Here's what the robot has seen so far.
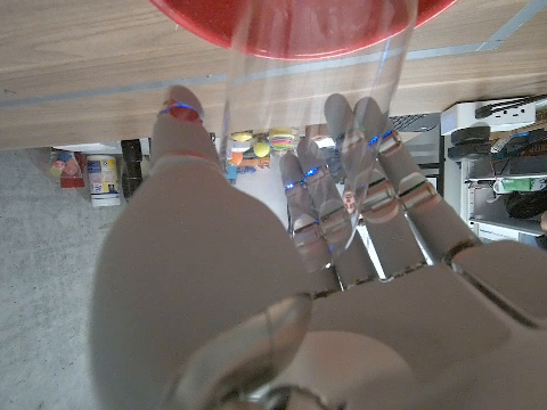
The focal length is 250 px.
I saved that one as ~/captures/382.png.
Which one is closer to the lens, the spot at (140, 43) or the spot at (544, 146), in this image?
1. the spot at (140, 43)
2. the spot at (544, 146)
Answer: 1.
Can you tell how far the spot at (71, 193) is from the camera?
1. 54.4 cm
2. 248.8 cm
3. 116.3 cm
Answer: 3.
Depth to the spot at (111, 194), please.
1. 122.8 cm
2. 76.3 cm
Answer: 1.
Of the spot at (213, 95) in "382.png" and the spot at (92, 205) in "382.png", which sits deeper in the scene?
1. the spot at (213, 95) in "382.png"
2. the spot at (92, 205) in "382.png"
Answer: 2.
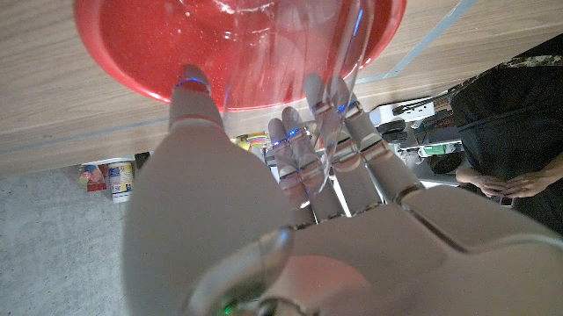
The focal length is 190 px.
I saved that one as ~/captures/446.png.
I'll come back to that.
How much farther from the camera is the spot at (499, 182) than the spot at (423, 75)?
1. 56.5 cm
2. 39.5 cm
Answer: 1.
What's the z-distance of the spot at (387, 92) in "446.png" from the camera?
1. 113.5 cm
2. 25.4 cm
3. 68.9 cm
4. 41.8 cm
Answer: 4.
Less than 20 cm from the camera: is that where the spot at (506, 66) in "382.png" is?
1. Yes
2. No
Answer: 2.
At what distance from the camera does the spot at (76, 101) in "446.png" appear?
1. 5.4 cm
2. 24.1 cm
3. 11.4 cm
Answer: 2.
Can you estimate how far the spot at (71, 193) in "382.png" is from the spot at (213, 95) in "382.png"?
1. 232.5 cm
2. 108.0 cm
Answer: 2.
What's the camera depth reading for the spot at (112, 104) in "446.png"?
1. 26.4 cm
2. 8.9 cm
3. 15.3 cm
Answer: 1.
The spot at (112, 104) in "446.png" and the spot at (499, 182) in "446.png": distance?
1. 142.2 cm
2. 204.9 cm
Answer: 1.
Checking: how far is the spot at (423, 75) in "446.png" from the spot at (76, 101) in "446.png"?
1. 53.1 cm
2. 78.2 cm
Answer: 1.
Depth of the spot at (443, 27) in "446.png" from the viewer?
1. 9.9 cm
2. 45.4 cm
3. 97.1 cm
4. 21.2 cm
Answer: 4.
